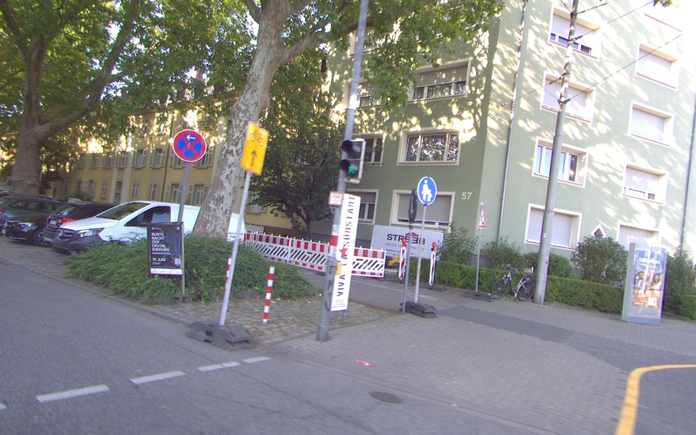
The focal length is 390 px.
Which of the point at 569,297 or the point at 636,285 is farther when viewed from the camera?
the point at 569,297

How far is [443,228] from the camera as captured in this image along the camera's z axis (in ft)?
58.1

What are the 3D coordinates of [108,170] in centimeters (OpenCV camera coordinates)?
(-2428, -452, 4053)

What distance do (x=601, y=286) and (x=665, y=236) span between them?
31.4ft

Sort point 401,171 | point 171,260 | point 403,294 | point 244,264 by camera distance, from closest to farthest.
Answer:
point 171,260 < point 244,264 < point 403,294 < point 401,171

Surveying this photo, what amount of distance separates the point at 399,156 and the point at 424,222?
3284 millimetres

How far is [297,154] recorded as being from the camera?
21596 millimetres

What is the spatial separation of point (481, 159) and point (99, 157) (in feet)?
134

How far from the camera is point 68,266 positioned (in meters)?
10.1

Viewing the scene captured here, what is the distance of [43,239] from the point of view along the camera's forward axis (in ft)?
39.4

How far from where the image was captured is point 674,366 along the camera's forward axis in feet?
22.1

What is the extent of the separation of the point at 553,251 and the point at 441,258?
4586 mm

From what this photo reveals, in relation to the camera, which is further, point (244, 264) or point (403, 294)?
point (403, 294)

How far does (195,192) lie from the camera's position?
30.6m

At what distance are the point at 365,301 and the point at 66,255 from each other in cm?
741

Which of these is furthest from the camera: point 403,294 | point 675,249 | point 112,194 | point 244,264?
point 112,194

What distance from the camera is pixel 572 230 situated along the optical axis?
18524mm

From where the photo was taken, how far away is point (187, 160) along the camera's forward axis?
7.52m

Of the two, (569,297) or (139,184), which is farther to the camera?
(139,184)

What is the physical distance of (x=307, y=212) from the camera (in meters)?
19.9

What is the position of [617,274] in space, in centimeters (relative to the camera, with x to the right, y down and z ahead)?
(1089, 223, 1573)

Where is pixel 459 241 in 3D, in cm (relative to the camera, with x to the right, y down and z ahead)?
(434, 91, 1517)

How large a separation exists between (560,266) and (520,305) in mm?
3904
